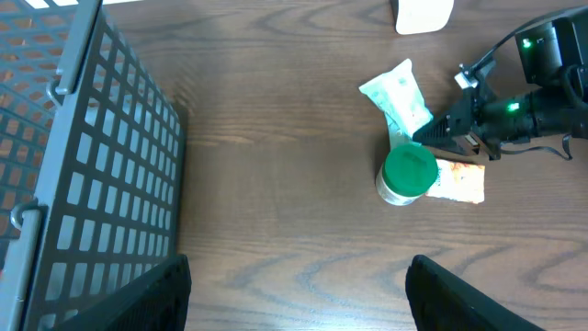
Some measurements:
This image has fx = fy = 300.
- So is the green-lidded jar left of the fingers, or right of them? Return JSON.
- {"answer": "right"}
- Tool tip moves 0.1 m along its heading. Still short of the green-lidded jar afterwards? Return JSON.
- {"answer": true}
